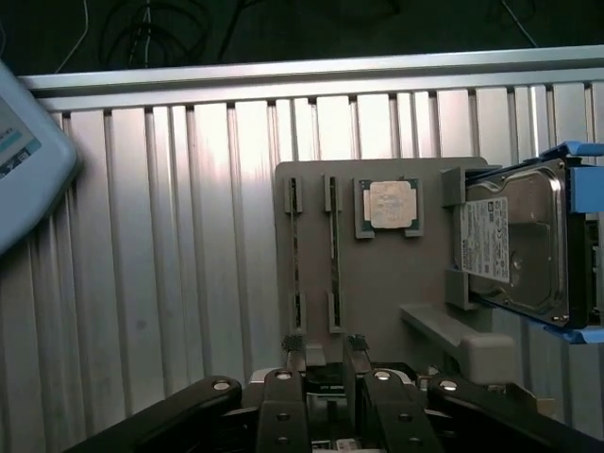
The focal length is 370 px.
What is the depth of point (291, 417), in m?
0.085
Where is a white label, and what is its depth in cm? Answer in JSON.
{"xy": [485, 245], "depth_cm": 29.3}
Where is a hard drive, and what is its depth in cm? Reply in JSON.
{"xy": [525, 255], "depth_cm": 24.4}
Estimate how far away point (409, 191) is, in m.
0.343
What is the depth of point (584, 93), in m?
0.371
